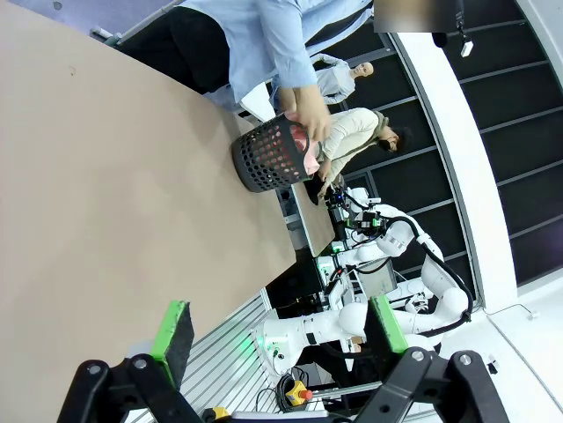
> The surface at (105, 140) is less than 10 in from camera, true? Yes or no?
no
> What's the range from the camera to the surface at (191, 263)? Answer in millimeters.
604 mm
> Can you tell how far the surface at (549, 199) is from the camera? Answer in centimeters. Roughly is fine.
383 cm
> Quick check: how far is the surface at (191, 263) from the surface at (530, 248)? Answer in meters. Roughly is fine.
5.39 m
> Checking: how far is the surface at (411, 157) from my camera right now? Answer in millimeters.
4801 mm
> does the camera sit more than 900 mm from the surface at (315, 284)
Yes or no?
yes
